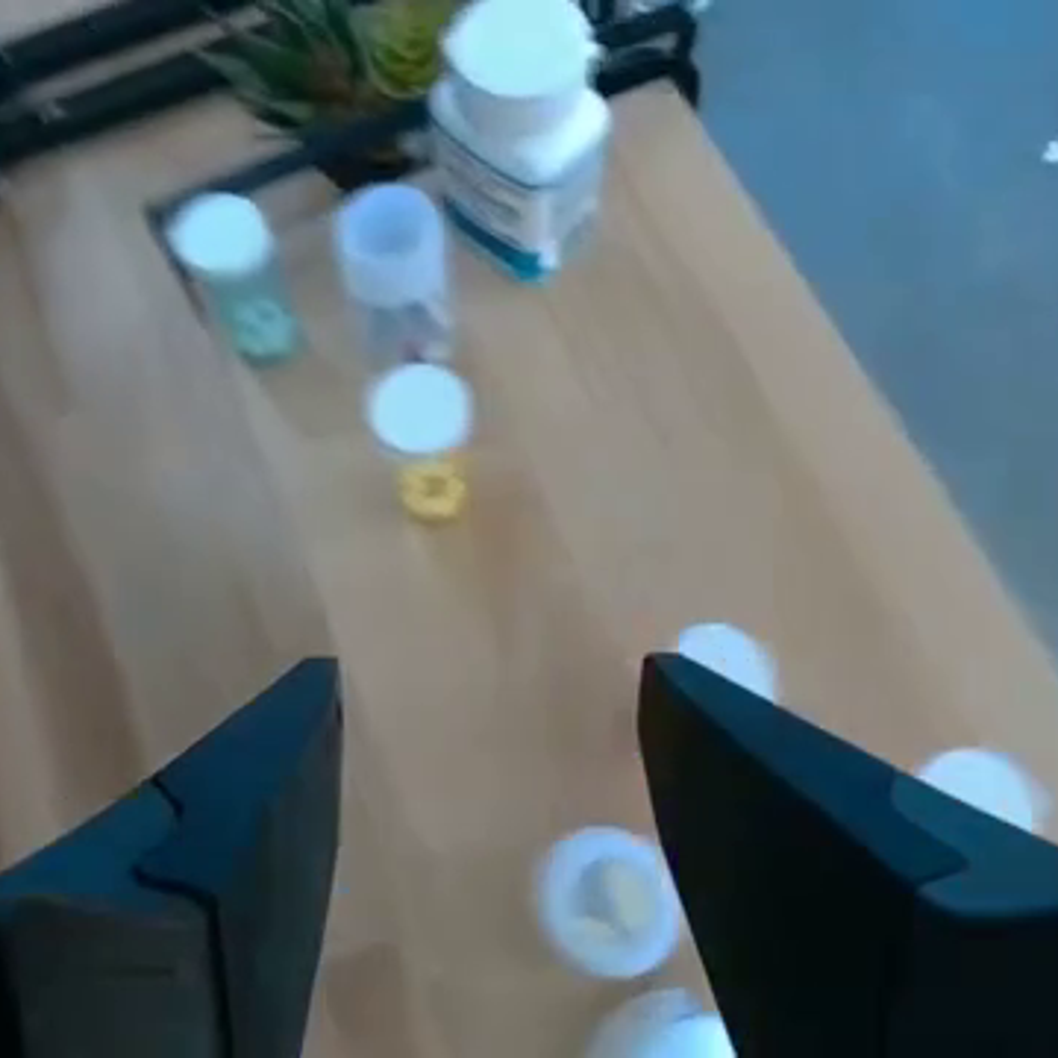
<question>To carry the white cap at [216, 230] over to the large white bottle at [518, 107], should the arm head toward the left side of the frame?</question>
<answer>no</answer>
<question>To slide the white cap at [216, 230] until it touches the large white bottle at [518, 107], which way, left or right, must the white cap at [216, 230] be pushed as seen in the image?</question>
<answer>right</answer>
